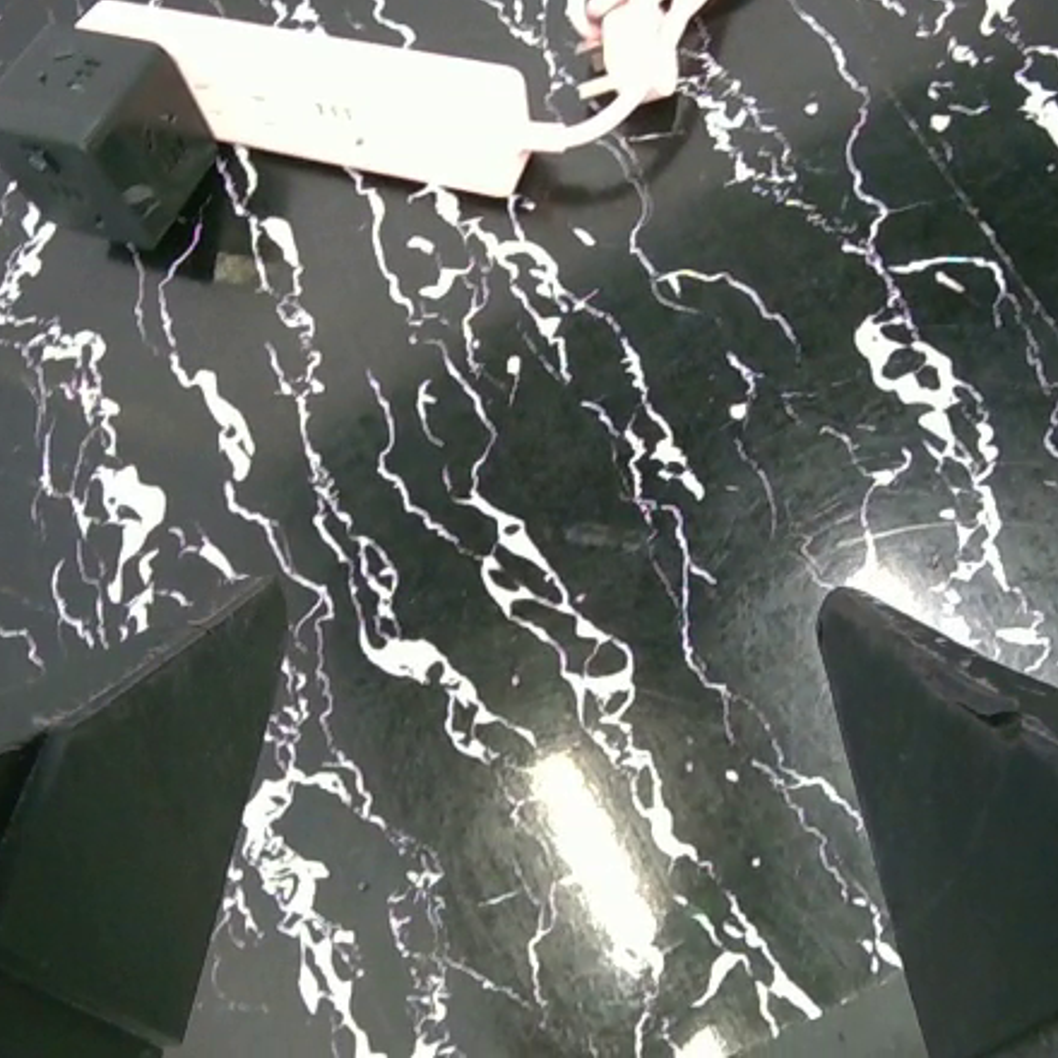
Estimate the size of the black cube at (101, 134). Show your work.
Actual size: about 8.3 cm
Edges: (39, 205), (170, 58)
Size in pixels = sqrt((170 - 39)^2 + (205 - 58)^2) = 197 px
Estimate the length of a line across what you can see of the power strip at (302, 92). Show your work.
Actual size: about 5.1 cm
Edges: (292, 154), (314, 31)
Size in pixels = sqrt((314 - 292)^2 + (154 - 31)^2) = 125 px
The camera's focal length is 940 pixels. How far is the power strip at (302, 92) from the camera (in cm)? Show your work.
Distance = focal length * actual size / size in pixels = 940 * 5.1 / 125 = 38.4 cm
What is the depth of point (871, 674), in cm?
12.8
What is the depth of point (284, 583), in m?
0.377
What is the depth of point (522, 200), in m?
0.386
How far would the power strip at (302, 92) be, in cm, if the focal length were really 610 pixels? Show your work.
Distance = focal length * actual size / size in pixels = 610 * 5.1 / 125 = 24.9 cm
